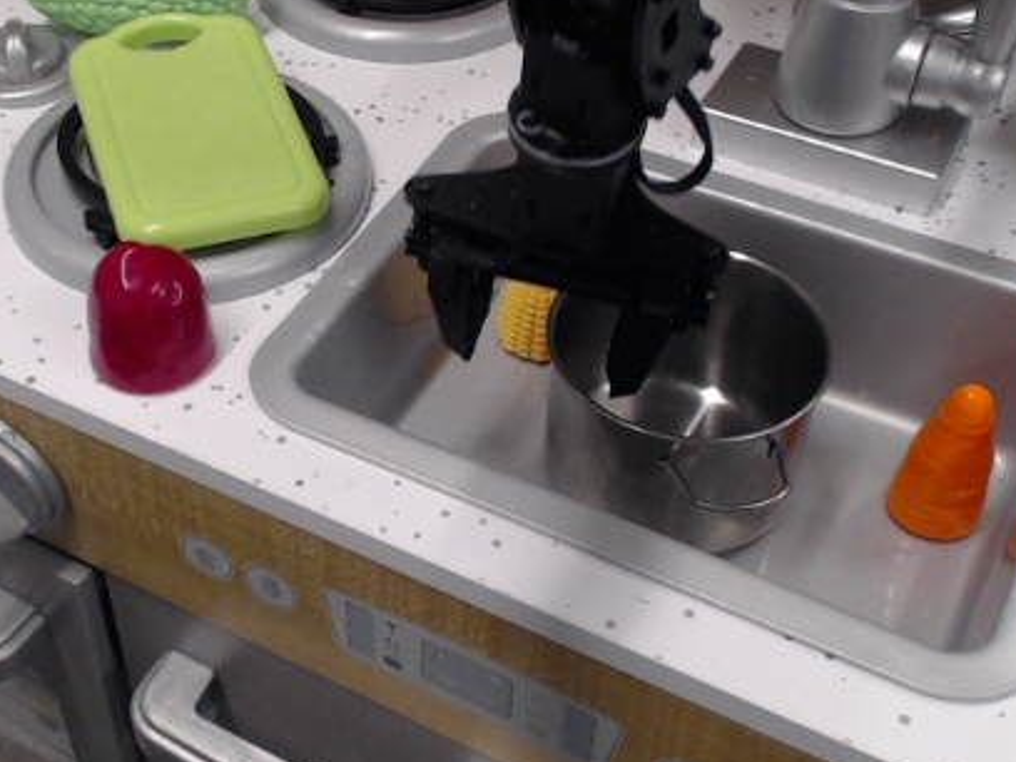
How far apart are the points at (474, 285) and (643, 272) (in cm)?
5.6
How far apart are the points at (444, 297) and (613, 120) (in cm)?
9.9
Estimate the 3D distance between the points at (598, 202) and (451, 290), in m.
0.067
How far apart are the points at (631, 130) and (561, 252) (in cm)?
4.8
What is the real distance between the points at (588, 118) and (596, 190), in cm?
3.0
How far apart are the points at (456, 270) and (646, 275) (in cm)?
6.1
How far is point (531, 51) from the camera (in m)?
0.423
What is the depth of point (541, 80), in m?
0.428
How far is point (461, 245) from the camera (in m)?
0.491
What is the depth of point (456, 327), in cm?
51.4
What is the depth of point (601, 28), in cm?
41.6
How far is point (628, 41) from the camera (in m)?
0.413
